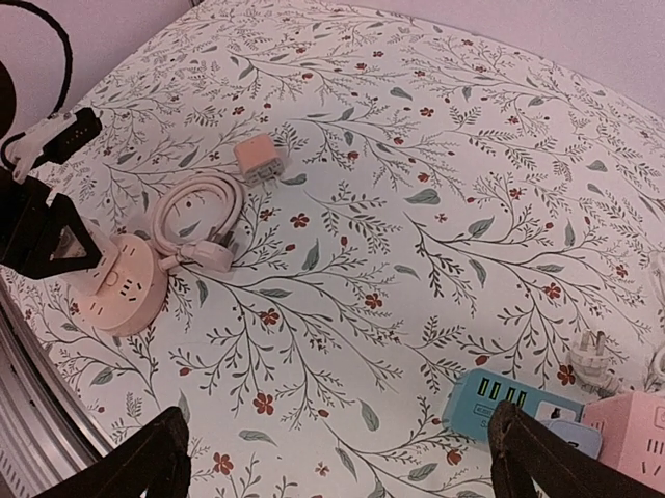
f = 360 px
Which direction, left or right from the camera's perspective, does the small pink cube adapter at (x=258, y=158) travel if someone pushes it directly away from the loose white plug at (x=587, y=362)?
left
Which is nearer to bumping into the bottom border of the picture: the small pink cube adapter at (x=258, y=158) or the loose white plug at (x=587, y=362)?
the loose white plug
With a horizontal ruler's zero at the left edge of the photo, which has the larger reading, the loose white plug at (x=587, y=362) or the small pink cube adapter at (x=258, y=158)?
the loose white plug
